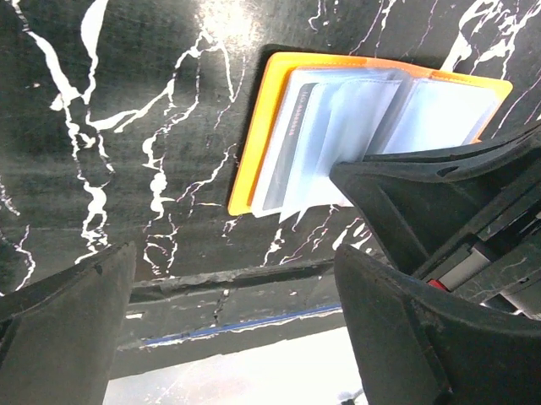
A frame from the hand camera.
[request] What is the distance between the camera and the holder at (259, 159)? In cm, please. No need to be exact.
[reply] 21 cm
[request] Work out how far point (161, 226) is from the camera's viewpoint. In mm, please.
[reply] 222 mm
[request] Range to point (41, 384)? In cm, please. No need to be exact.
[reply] 8 cm
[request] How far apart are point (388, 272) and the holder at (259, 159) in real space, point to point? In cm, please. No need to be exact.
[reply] 12 cm
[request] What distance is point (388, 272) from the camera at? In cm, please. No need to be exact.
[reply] 11 cm
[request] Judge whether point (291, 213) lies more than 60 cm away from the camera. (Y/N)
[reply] N
